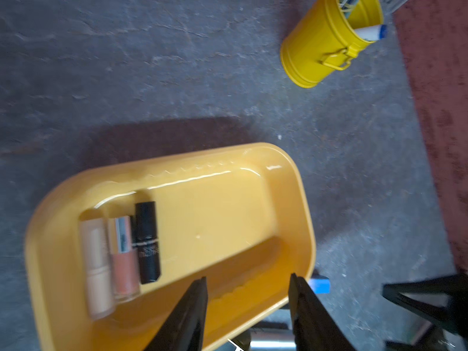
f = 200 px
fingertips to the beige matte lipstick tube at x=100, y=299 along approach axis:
5.1 centimetres
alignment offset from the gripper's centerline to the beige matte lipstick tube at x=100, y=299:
13.4 centimetres to the left, then 8.8 centimetres down
